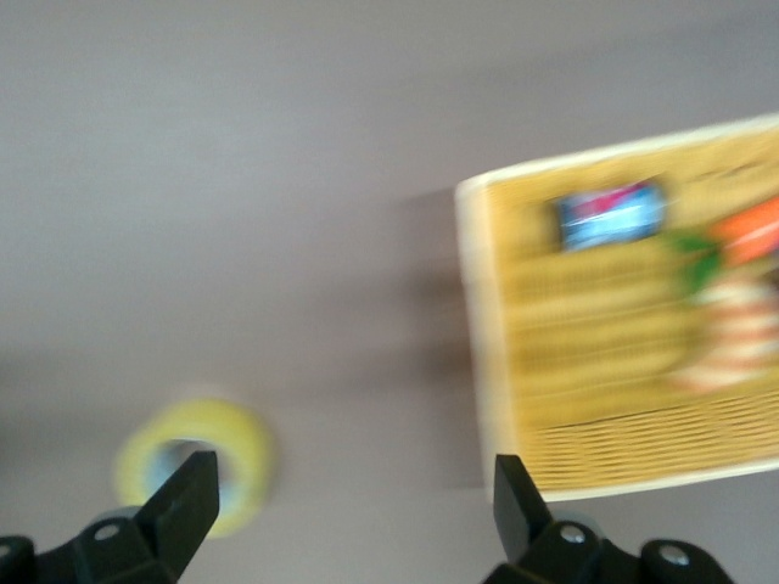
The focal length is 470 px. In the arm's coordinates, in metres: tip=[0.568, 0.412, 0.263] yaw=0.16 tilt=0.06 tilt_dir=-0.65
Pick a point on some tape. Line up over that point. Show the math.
Tape: pixel (250, 449)
Going straight down, the gripper lands at: (364, 312)
Offset right in the picture ≈ -0.105 m
Offset up in the picture ≈ -0.117 m
Picture right, in the arm's axes = (cos(yaw), sin(yaw)) = (cos(0.16), sin(0.16)) = (0.987, 0.159)
Picture up, in the arm's axes = (-sin(yaw), cos(yaw)) = (-0.159, 0.987)
Move = offset right × picture right + offset up × picture up = -0.105 × (0.987, 0.159) + (-0.117) × (-0.159, 0.987) = (-0.085, -0.132) m
Target = tip + move = (0.568, 0.412) + (-0.085, -0.132) = (0.483, 0.280) m
Length of the move = √((-0.085)² + (-0.132)²) = 0.157 m
Lined up before moving (within 0.02 m)? 0.157 ≥ 0.02, so no
